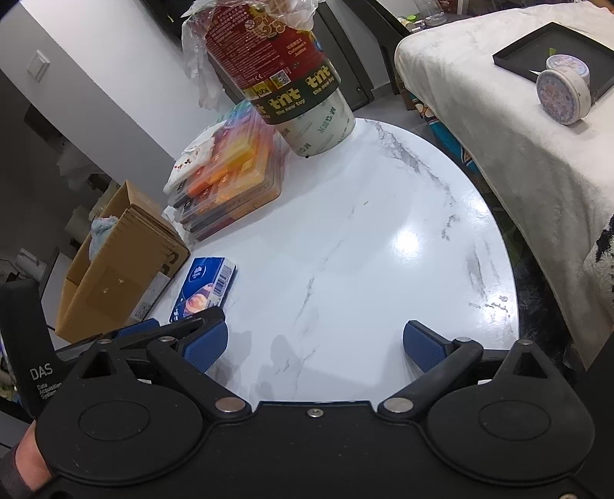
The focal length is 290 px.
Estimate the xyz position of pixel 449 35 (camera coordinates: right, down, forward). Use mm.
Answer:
(533, -865, 791)

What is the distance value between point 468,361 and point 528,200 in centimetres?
68.7

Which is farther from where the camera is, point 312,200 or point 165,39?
point 165,39

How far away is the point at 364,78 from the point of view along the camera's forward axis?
5.038ft

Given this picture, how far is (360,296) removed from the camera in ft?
0.613

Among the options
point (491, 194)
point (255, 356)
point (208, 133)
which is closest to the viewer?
point (255, 356)

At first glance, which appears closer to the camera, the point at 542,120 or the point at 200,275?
the point at 200,275

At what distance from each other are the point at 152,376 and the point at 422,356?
106 mm

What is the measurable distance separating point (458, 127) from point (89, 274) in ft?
3.288

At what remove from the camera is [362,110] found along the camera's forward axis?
1.649m

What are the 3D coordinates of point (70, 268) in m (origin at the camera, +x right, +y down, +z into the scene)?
(-0.399, 0.024, 0.340)

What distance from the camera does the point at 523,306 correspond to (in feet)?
2.179

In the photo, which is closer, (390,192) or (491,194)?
(390,192)

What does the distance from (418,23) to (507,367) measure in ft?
5.185

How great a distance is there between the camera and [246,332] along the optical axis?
22.0 centimetres

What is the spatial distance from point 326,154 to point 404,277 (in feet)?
0.585

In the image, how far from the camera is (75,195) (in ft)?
5.179

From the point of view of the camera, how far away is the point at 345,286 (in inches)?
7.73

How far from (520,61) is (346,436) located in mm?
989

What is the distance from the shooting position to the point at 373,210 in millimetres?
221

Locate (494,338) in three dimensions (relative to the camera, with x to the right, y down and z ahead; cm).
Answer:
(9.7, 4.6, 12.7)

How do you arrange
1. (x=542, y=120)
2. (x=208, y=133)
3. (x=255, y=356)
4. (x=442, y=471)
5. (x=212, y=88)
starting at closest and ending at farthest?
(x=442, y=471)
(x=255, y=356)
(x=212, y=88)
(x=208, y=133)
(x=542, y=120)

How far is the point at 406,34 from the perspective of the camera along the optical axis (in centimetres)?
100.8
